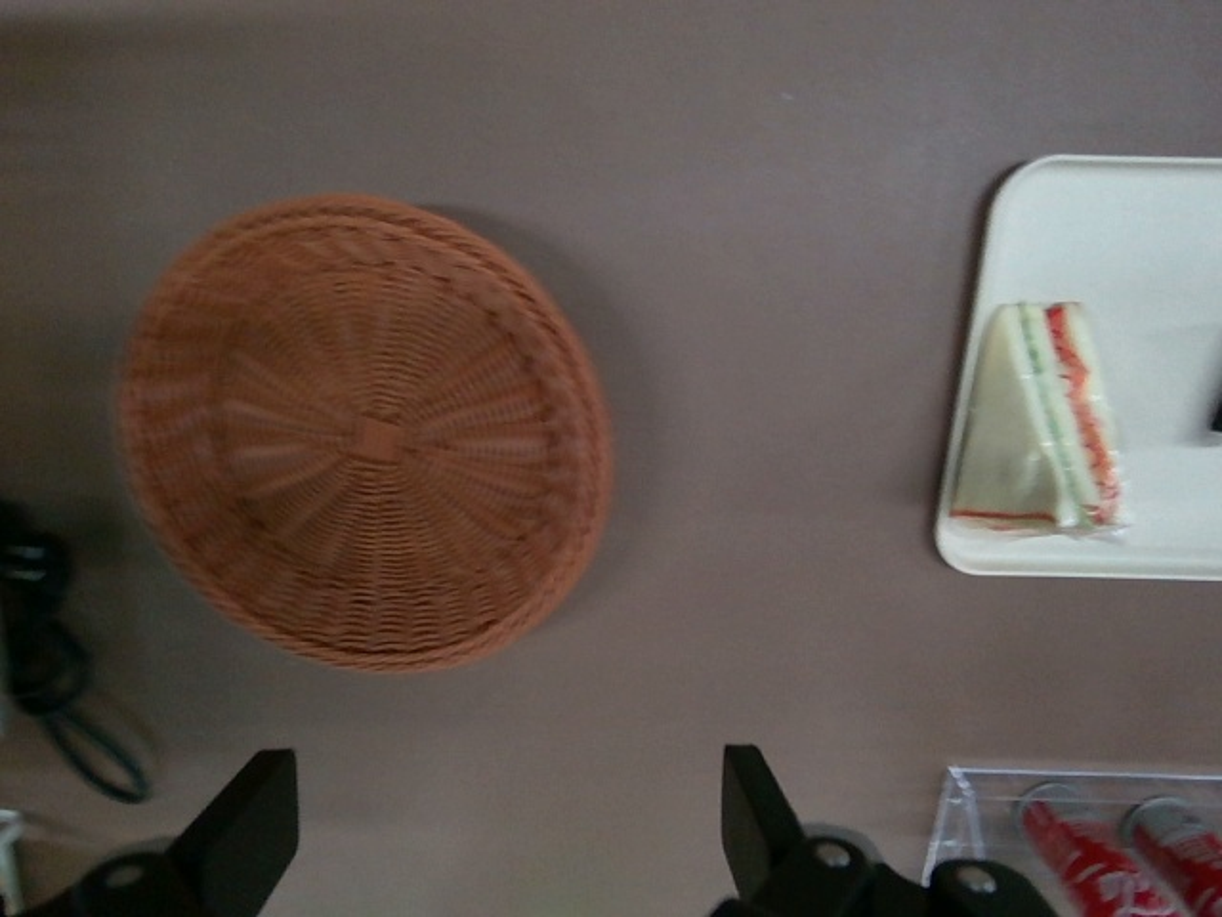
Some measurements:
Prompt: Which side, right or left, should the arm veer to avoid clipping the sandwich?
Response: left

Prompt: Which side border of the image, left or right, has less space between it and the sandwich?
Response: right

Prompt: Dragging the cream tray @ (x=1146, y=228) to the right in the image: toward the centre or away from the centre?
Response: away from the centre

